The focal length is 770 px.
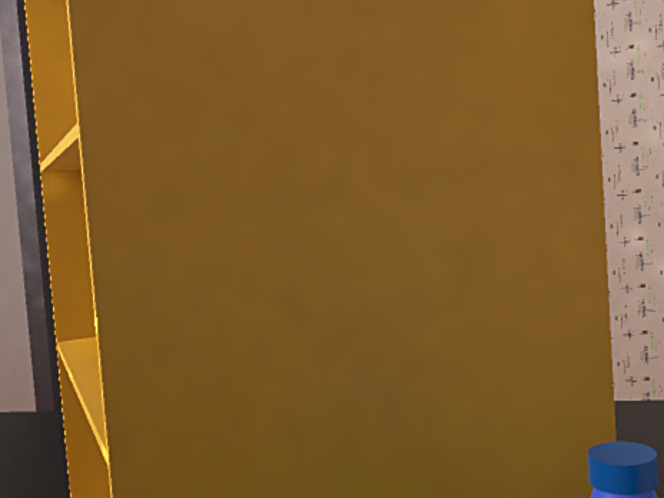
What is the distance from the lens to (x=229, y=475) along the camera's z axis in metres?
0.40

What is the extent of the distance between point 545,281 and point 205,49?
0.25 meters

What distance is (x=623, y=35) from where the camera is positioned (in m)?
2.39

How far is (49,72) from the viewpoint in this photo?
70.9cm

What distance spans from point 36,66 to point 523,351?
0.50 m

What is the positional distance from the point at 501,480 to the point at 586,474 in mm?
68

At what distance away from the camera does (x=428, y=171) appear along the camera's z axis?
43.7 centimetres

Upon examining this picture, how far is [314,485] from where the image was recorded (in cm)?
41.9

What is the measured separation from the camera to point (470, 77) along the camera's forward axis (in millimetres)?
445

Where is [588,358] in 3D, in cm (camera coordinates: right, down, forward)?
(16.8, 7.2, 48.8)

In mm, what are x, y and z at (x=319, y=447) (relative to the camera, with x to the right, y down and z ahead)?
(-6, 107, 419)

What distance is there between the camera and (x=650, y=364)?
8.043ft

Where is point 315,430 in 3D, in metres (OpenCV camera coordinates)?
(-0.008, 0.097, 0.418)

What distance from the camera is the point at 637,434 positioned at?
0.80m

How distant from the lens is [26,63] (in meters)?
1.31
